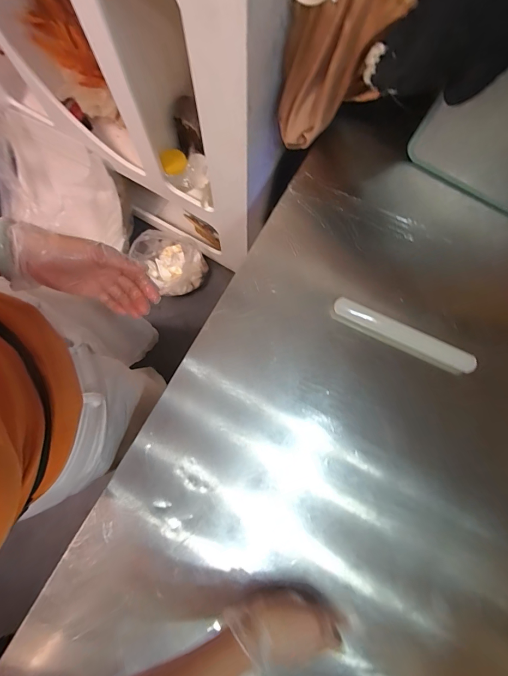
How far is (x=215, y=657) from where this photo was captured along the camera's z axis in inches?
14.68

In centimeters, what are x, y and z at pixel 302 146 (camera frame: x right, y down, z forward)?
(8.8, -34.4, 62.2)

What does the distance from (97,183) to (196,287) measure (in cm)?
48.8

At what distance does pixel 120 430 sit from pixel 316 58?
66.0cm

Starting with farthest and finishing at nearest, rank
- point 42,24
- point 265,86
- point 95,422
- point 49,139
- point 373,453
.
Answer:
point 373,453
point 49,139
point 42,24
point 265,86
point 95,422

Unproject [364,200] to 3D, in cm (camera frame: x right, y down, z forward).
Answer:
(21.4, -26.7, 67.2)

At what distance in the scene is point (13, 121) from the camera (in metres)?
1.205

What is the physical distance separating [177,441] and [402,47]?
162.9 cm

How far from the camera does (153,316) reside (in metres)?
1.397

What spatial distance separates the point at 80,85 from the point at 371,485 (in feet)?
6.328

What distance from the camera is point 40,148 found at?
4.143ft

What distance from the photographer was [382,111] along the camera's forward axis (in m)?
0.615

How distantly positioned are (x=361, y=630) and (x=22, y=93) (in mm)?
1942

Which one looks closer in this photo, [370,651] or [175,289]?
[370,651]

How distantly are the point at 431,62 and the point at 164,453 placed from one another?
1.656 meters

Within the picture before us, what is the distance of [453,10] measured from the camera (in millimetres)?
351

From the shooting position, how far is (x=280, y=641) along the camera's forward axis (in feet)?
1.326

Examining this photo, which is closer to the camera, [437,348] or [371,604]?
[437,348]

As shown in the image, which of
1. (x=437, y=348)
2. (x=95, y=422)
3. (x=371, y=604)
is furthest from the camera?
(x=371, y=604)

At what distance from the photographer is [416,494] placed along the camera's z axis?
4.569 ft

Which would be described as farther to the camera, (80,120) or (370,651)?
(80,120)

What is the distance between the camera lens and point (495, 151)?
1.796 ft

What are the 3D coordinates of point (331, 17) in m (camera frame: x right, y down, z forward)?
(0.109, -0.448, 0.483)
